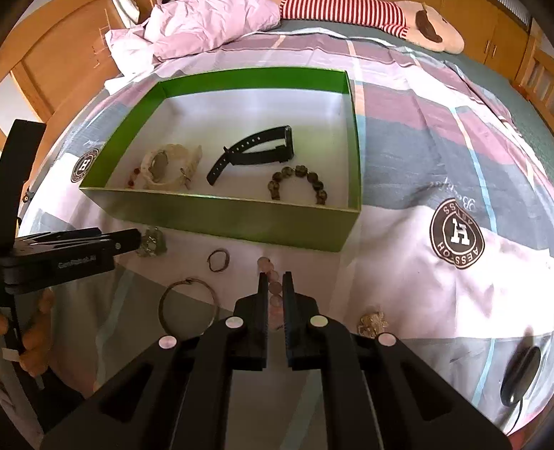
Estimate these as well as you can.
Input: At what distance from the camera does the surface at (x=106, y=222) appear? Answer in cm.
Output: 22.2 centimetres
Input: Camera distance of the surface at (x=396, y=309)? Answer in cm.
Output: 15.9 centimetres
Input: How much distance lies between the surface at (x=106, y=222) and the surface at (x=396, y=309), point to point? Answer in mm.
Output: 337 millimetres
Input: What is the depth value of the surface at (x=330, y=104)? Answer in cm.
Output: 25.7 centimetres
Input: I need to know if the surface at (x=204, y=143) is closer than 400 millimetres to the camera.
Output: yes
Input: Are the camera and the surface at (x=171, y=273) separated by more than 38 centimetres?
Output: no
